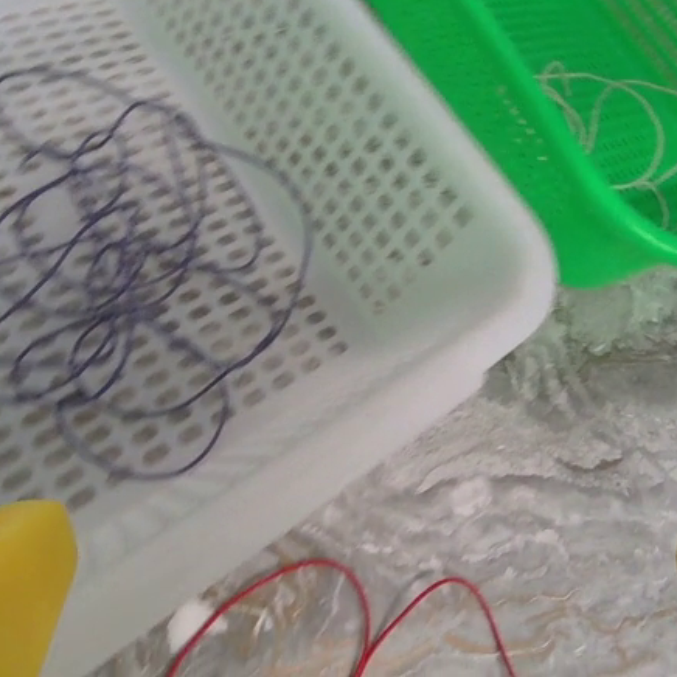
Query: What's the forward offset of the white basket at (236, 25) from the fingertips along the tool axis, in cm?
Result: 26.0
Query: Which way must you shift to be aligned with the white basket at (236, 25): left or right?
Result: left
